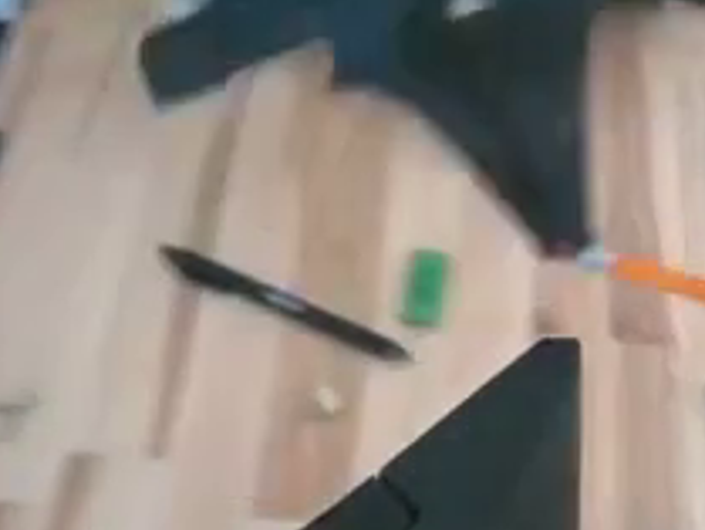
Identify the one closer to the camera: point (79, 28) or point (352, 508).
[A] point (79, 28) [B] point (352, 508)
B
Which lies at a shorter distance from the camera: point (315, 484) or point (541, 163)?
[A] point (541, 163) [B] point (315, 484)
A
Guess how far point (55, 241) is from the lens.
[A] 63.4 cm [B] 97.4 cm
A
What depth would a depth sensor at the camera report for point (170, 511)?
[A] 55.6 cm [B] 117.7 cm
A
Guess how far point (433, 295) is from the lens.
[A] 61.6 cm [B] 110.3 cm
A
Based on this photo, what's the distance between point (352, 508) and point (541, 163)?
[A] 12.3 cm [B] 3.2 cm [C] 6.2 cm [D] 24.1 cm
D
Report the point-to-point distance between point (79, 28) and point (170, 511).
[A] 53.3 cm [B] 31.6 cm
B
